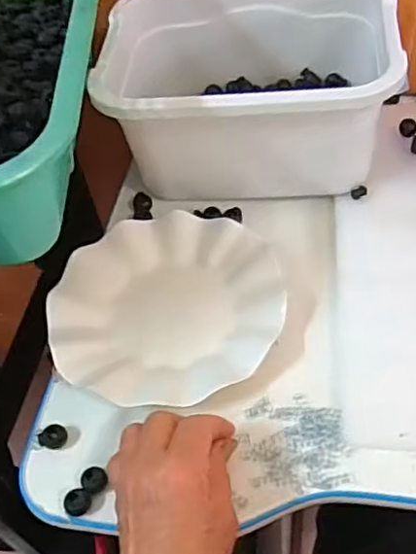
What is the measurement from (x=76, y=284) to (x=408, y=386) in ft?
0.902

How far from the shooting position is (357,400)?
1.441 ft

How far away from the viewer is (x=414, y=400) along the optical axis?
432 millimetres

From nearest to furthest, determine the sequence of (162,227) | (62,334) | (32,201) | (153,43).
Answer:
(32,201)
(62,334)
(162,227)
(153,43)

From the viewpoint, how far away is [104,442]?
1.458ft

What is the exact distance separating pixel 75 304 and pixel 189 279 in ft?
0.312

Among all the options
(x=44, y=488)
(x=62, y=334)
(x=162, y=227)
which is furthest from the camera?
(x=162, y=227)

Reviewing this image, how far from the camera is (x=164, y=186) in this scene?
1.861 ft

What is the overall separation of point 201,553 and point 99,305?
0.234m

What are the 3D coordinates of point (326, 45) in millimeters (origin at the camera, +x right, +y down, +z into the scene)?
(117, -228, 616)

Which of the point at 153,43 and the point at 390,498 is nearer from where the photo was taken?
the point at 390,498

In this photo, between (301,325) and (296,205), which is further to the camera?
(296,205)

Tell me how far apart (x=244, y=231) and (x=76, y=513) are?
26.0 centimetres

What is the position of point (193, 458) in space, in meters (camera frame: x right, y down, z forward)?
(-0.008, 0.107, 0.356)

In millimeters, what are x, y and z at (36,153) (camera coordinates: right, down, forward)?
(-92, -66, 338)

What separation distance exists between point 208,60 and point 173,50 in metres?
0.037

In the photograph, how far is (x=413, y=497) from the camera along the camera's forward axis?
15.53 inches

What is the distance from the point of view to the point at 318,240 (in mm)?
539

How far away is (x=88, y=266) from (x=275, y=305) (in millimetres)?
162

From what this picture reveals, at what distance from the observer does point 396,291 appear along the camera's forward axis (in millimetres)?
496

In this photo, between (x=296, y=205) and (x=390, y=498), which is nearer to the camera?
(x=390, y=498)

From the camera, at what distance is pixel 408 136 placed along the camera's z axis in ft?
1.942

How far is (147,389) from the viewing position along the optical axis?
0.439m
